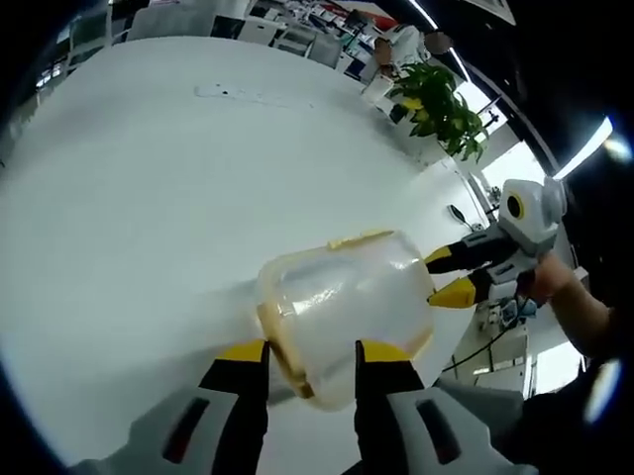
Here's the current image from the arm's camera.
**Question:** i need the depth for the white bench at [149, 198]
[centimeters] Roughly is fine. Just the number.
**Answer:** 16

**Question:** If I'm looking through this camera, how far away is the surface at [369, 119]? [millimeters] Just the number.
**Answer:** 577

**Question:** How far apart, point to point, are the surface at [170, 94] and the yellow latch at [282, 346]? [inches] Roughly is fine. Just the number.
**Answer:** 16

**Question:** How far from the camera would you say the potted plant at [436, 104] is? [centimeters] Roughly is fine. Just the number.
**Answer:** 43

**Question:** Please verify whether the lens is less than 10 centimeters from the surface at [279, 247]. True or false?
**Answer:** false

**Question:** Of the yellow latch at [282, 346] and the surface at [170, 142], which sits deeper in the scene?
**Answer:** surface at [170, 142]

